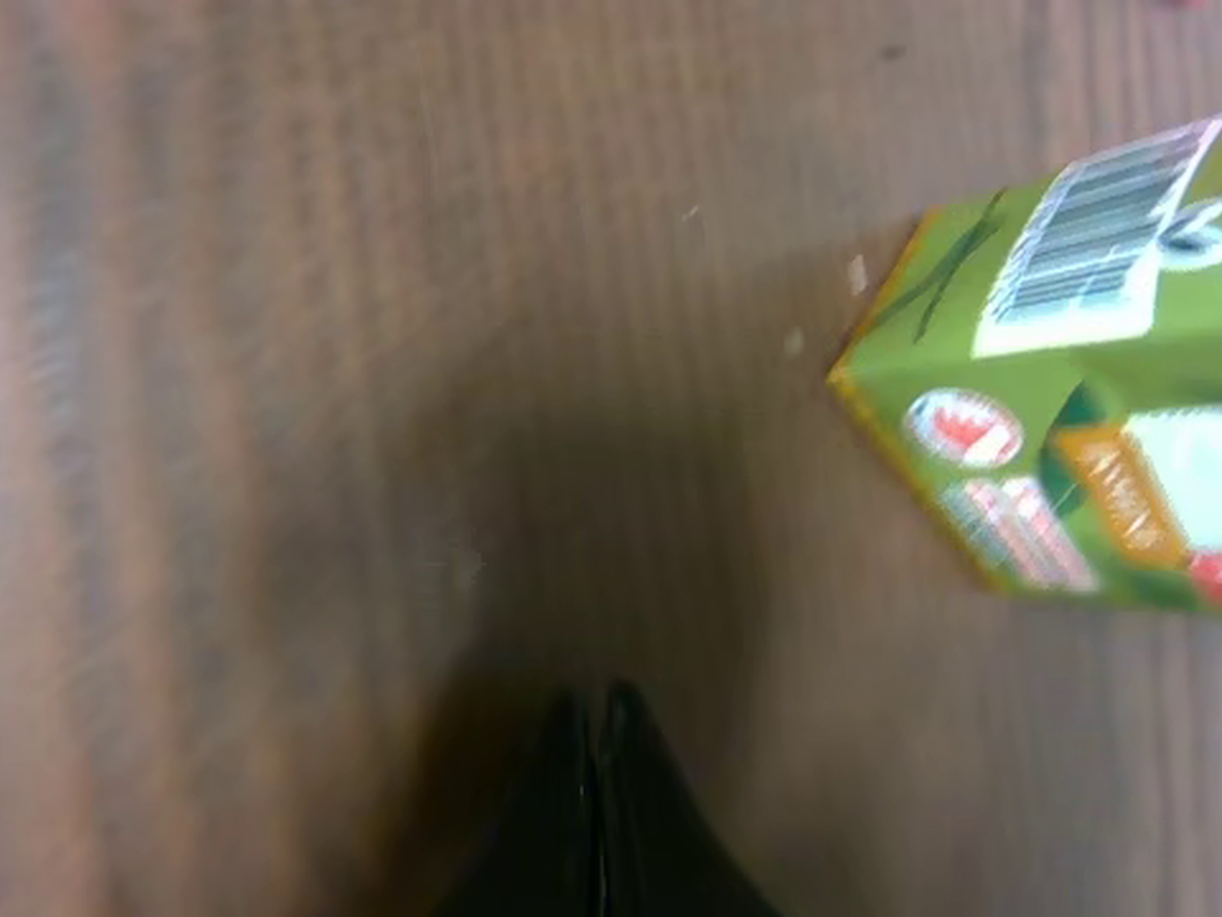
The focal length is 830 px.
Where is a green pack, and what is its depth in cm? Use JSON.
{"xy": [1116, 378], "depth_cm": 9.2}
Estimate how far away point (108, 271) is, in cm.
7.6
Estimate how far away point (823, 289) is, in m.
0.123
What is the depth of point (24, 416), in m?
0.072
